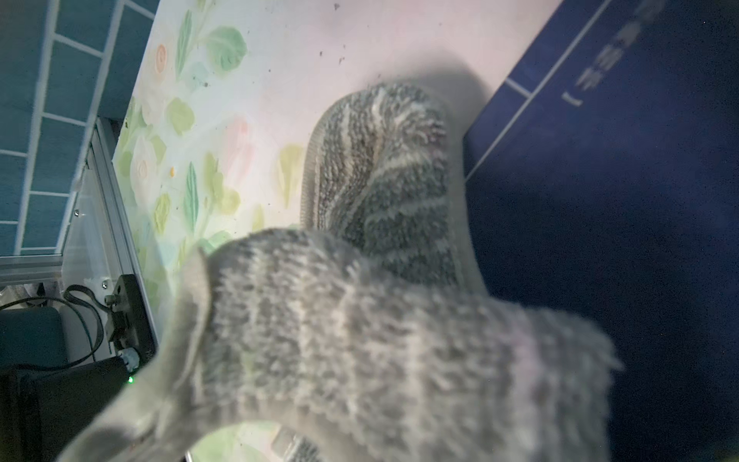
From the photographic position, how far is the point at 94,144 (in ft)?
1.017

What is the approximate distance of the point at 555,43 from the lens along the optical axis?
7.4 cm

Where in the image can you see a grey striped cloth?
[379,179]

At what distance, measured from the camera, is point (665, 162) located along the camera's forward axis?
64mm

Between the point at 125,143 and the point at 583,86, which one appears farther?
the point at 125,143

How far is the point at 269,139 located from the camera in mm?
143

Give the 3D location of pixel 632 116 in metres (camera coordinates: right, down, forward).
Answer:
(0.068, -0.028, 0.067)

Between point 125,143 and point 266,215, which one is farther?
point 125,143

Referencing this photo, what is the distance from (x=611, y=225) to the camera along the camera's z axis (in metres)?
0.070

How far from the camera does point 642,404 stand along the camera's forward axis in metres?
0.069

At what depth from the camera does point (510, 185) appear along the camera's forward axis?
8.3cm

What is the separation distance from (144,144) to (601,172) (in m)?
0.321

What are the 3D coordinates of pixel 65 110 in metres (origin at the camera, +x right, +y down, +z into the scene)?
(-0.340, -0.130, 0.290)

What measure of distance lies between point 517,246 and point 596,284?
22 millimetres

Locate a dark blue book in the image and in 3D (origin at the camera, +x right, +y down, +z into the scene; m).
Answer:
(600, 200), at (0.064, -0.009, 0.071)

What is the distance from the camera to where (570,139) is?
7.4 centimetres

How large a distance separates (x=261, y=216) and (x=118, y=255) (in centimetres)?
23.5

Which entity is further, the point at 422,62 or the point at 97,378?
the point at 97,378

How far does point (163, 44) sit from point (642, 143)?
0.302 meters
